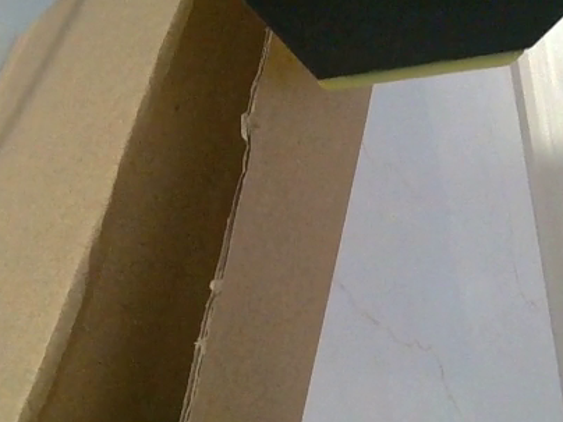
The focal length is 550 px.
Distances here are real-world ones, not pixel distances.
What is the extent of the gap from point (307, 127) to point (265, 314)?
4.0 centimetres

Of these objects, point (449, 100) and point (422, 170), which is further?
point (449, 100)

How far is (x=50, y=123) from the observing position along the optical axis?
149 millimetres

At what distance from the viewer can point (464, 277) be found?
487 mm

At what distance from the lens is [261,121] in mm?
105

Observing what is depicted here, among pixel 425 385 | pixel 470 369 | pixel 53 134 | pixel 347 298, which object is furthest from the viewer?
pixel 470 369

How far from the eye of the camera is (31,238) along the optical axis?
0.395 feet

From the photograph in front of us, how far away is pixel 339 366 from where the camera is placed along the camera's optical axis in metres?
0.360

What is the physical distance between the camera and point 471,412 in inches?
18.37

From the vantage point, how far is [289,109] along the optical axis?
11.2 cm

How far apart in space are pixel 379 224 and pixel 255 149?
319mm

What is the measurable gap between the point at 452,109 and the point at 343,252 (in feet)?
0.689

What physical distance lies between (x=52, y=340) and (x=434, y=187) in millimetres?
416

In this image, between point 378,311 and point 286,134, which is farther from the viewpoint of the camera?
point 378,311

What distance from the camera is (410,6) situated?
3.17 inches

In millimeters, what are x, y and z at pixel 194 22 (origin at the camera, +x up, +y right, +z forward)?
(38, -18, 115)

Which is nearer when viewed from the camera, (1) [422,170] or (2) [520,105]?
(1) [422,170]

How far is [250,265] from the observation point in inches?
4.02

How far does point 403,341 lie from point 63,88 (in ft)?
1.080

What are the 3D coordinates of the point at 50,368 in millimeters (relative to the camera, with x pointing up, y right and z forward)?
(-27, -40, 91)

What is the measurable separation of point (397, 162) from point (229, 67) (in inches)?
13.29

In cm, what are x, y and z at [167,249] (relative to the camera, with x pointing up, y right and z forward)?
(-0.8, -2.2, 10.7)

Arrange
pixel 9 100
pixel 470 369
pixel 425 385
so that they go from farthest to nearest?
pixel 470 369, pixel 425 385, pixel 9 100
